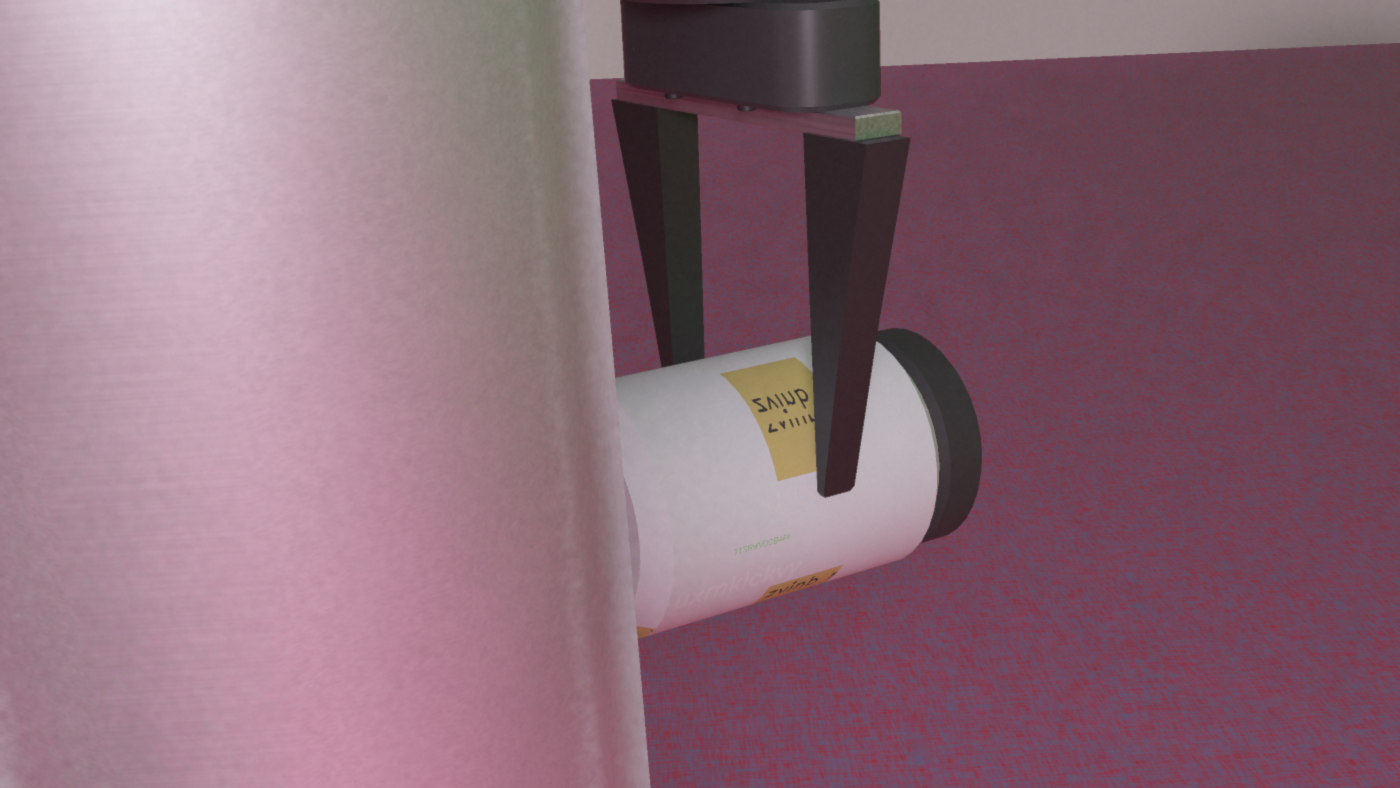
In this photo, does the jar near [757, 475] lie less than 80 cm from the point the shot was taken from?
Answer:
yes
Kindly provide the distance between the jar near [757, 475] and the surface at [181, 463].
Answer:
The Euclidean distance from the jar near [757, 475] to the surface at [181, 463] measures 34.6 cm.
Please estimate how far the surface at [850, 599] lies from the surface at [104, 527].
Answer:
The distance of the surface at [850, 599] from the surface at [104, 527] is about 111.9 cm.
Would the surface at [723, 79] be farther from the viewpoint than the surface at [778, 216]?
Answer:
no
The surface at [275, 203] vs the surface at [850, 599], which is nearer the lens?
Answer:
Looking at the surface at [275, 203] and the surface at [850, 599], the camera sits closer to the surface at [275, 203].
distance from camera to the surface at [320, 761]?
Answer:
The distance between the lens and the surface at [320, 761] is 12.4 cm.
